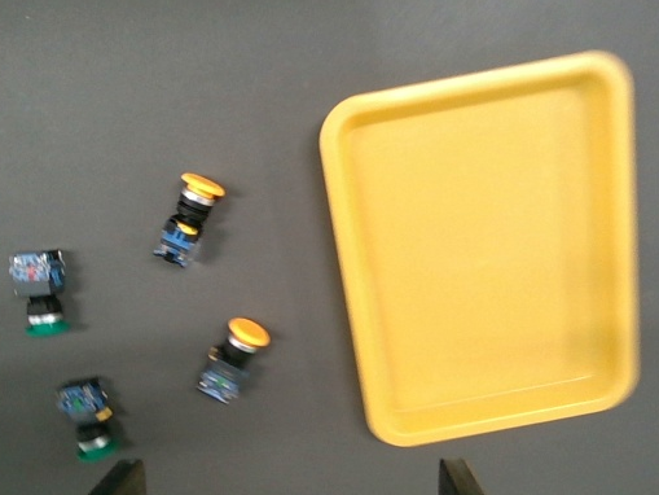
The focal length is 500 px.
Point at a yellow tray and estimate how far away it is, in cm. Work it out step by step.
Pixel: (480, 188)
Opposite edges: (468, 75), (528, 423)
Size in the image = sqrt((528 - 468)^2 + (423 - 75)^2) = 353 px
Actual size ≈ 33.1 cm
Depth = focal length * actual size / size in the image = 500 * 33.1 / 353 = 46.9 cm
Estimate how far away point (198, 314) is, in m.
0.494
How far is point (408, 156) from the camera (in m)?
0.452
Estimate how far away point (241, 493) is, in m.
0.548
